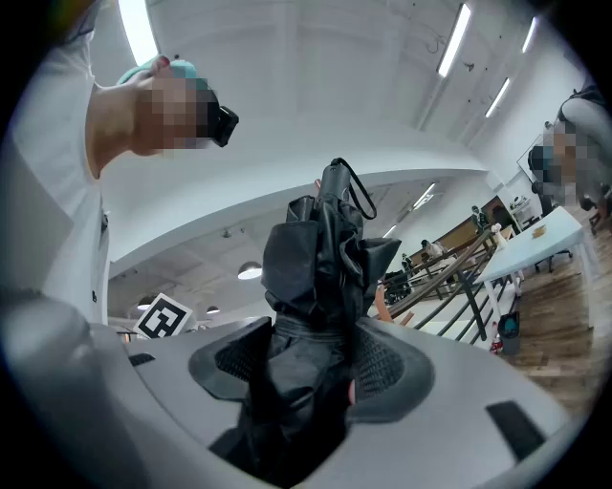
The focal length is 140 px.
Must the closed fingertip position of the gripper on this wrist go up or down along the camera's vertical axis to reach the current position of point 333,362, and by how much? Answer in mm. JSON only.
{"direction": "down", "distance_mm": 26}

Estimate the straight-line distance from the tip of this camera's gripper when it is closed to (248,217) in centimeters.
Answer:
146.2

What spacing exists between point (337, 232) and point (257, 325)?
8.3 cm

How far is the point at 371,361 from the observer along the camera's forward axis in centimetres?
7.0

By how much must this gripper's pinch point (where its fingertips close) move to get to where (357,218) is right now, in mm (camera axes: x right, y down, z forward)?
(45, -76, 2)

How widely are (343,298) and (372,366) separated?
0.156 ft

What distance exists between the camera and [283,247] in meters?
0.093

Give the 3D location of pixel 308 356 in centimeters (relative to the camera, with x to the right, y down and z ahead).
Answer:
(0.0, 7.2, 8.1)

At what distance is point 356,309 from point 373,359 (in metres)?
0.034

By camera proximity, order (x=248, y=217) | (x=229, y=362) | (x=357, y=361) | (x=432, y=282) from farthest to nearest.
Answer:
(x=248, y=217)
(x=432, y=282)
(x=357, y=361)
(x=229, y=362)

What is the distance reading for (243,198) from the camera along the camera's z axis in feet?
4.197

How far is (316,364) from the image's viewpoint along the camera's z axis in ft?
0.260

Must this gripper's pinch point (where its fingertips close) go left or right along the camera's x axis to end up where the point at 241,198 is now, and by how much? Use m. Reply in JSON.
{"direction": "left", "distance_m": 0.641}

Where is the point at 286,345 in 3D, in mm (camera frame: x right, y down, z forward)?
(-15, 67, 86)

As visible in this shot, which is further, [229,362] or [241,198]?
[241,198]

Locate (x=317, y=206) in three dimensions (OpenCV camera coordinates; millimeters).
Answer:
(7, -30, 107)

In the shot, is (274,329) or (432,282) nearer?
(274,329)

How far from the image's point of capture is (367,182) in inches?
63.02

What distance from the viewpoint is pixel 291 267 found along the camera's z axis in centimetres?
9.1

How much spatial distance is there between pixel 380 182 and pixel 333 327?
2.021m

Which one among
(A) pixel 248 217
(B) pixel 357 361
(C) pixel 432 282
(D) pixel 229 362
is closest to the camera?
(D) pixel 229 362

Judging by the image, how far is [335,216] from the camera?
0.102 meters

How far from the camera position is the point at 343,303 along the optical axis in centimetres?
9.4

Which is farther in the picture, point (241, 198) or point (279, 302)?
point (241, 198)

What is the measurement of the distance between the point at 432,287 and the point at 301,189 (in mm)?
1474

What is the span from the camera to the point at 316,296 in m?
0.089

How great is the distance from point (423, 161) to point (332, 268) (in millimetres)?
2817
